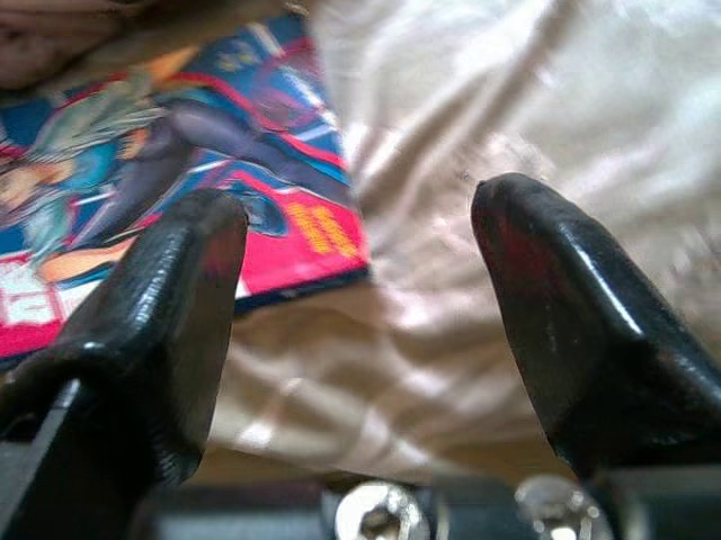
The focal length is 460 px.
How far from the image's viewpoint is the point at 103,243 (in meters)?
0.206

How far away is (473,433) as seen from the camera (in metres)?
0.193

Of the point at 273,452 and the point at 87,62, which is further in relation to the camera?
the point at 87,62

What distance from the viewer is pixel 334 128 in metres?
0.217

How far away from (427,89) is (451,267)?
101mm

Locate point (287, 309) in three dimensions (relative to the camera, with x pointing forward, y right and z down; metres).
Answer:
(0.192, -0.029, 0.018)

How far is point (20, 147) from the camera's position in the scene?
0.240 m

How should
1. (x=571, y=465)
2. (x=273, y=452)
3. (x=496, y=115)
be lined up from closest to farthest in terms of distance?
(x=571, y=465)
(x=273, y=452)
(x=496, y=115)

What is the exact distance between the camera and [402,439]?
191 mm

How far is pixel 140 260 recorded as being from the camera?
0.205 ft

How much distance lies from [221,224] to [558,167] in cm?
17.9

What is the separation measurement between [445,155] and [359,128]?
47 mm

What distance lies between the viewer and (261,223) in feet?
0.655

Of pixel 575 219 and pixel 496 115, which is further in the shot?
pixel 496 115

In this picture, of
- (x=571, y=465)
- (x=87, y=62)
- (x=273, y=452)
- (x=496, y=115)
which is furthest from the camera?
(x=87, y=62)

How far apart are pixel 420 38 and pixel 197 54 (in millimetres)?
125

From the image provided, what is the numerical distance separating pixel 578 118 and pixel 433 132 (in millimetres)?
71

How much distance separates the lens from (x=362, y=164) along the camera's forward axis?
0.722 feet

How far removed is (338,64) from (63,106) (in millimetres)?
155

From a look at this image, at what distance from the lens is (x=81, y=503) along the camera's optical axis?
0.185ft

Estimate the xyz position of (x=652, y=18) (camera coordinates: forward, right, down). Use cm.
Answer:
(23.7, 15.9, -13.3)

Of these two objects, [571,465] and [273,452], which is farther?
[273,452]

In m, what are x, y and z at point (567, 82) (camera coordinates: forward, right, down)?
(0.227, 0.108, -0.094)
